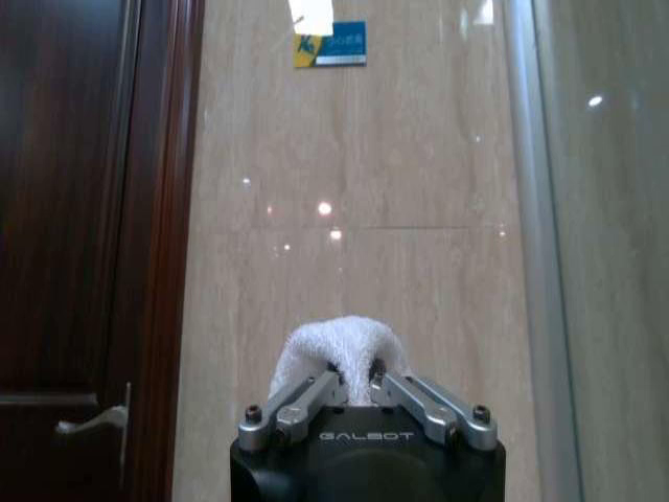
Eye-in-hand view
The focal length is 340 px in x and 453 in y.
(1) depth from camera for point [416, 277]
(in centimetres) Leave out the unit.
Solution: 49.2
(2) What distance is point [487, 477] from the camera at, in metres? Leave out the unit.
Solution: 0.107
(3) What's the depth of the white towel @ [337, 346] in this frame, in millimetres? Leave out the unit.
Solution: 185
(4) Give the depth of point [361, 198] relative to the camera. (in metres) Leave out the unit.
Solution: 0.518
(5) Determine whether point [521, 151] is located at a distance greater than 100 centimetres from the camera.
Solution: no
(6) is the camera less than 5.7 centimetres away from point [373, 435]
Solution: no
